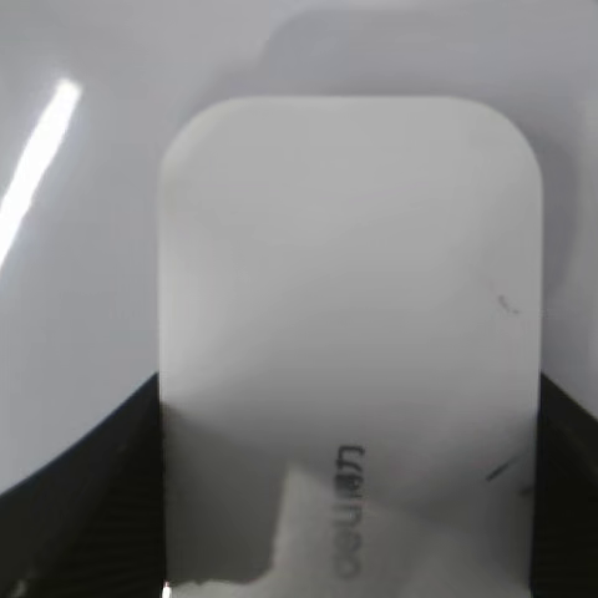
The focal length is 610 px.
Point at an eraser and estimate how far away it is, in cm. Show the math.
Position in the image: (349, 324)
Edges: (160, 347), (541, 347)
Size in pixels = 541 - 160 = 381 px
Actual size ≈ 6.1 cm
Distance = focal length × actual size / size in pixels = 610 × 6.1 / 381 = 9.8 cm
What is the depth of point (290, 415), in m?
0.10
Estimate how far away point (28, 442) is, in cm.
14.7
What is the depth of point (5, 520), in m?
0.07
